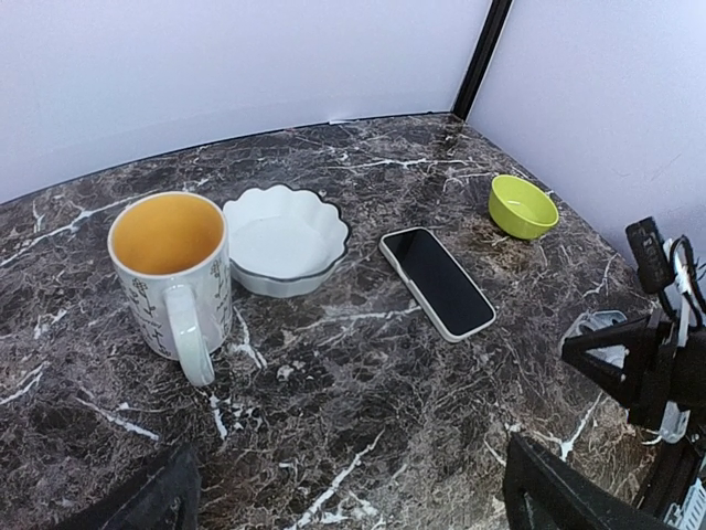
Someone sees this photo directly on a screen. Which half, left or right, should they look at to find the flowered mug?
left
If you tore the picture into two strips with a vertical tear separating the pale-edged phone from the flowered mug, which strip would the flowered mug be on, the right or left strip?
left
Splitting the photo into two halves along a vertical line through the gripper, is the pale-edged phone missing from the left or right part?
left
